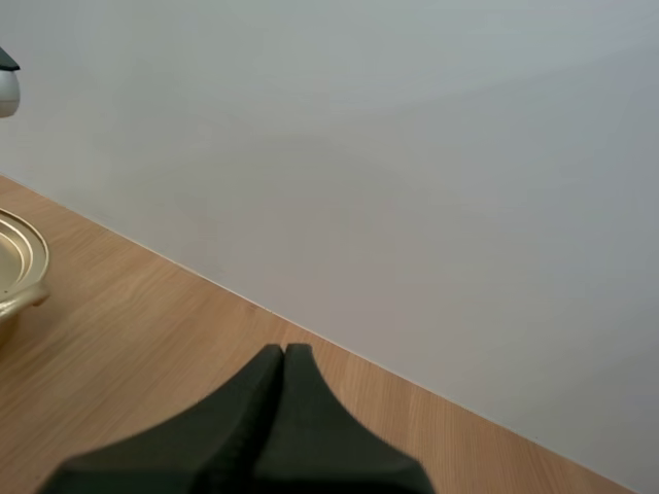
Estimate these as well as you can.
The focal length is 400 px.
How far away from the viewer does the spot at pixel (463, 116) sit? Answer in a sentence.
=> Relative to the camera, the spot at pixel (463, 116) sits at a depth of 0.345m.
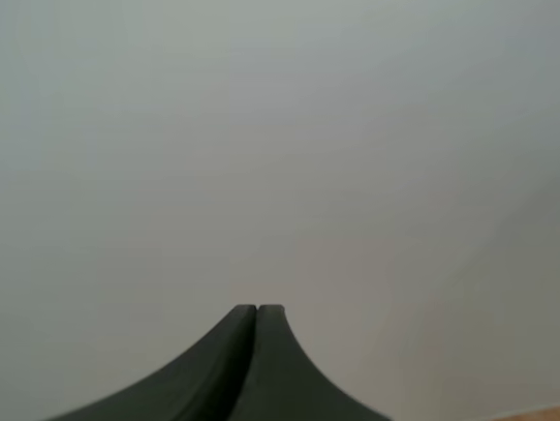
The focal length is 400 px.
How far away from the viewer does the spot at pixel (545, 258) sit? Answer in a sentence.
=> Relative to the camera, the spot at pixel (545, 258) sits at a depth of 0.403m.
